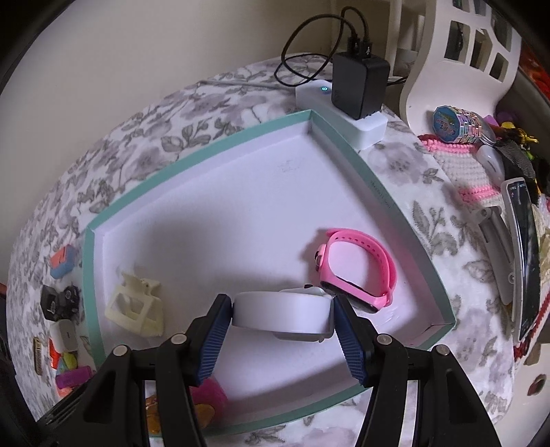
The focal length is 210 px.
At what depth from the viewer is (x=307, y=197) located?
0.181 metres

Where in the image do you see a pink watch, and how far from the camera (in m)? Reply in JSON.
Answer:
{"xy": [358, 271], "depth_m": 0.153}

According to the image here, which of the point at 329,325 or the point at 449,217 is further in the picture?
the point at 449,217

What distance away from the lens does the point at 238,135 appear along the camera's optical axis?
0.612 ft

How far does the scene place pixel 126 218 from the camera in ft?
0.656

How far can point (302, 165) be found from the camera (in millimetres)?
195

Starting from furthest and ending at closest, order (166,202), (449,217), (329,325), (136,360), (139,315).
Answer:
(166,202) → (449,217) → (139,315) → (329,325) → (136,360)

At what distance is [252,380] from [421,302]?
14.2 centimetres

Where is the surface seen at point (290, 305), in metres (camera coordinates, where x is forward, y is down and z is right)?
(0.099, 0.031, 0.006)

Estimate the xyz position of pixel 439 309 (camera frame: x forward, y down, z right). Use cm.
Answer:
(11.8, 4.9, 11.9)

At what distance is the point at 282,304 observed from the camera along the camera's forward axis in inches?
3.93

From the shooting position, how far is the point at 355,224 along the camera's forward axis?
0.548ft

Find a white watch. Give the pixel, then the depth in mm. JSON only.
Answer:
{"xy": [282, 314], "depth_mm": 98}

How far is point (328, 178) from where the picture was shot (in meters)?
0.186

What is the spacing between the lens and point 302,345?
13.9 cm

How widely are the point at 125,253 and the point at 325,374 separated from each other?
22.3 cm

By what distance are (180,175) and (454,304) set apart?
0.289 meters

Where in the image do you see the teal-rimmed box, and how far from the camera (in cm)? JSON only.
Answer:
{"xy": [375, 186], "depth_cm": 15.4}

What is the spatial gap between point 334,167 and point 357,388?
186 mm

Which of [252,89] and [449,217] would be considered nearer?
[449,217]
